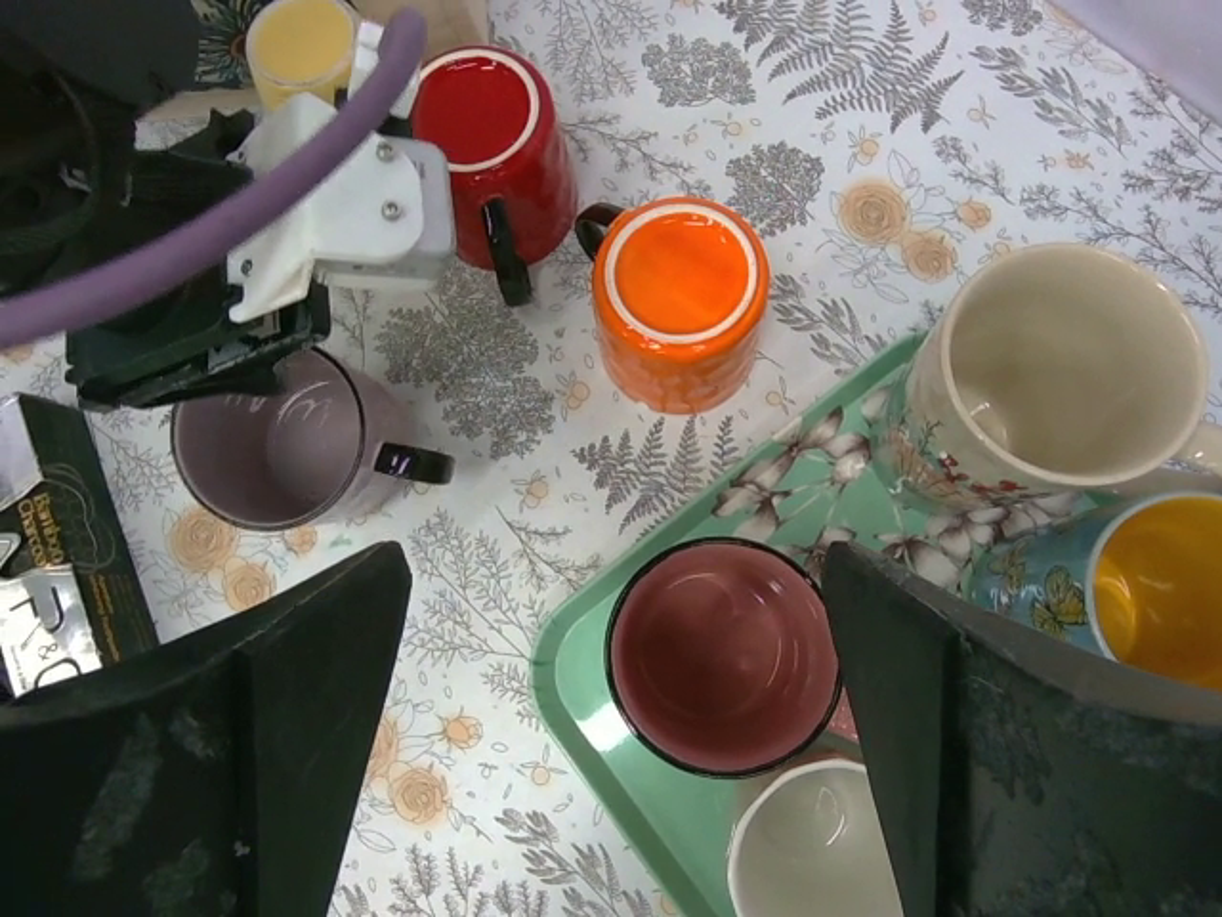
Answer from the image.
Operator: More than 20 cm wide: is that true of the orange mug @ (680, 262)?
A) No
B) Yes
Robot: A
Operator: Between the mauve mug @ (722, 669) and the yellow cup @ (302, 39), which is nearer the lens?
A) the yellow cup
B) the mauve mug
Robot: B
